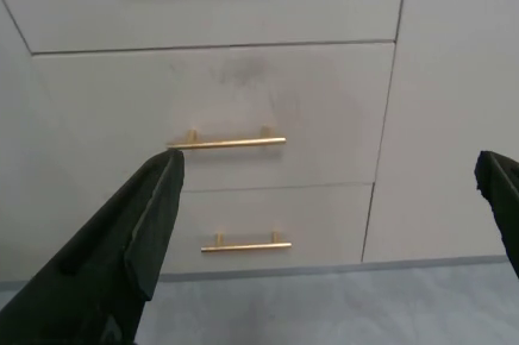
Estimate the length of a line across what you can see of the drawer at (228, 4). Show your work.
Physical size ≈ 37.9 cm
Endpoints: (7, 4), (399, 4)
Size in pixels = 399 − 7 = 392 px
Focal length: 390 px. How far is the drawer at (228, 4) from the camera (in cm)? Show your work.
Distance from the camera = focal length × physical size / size in pixels = 390 × 37.9 / 392 = 37.7 cm
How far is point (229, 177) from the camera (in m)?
0.563
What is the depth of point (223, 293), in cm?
73.7
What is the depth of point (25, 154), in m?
0.507
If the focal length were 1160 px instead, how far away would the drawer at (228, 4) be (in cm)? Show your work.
Distance from the camera = focal length × physical size / size in pixels = 1160 × 37.9 / 392 = 112.2 cm
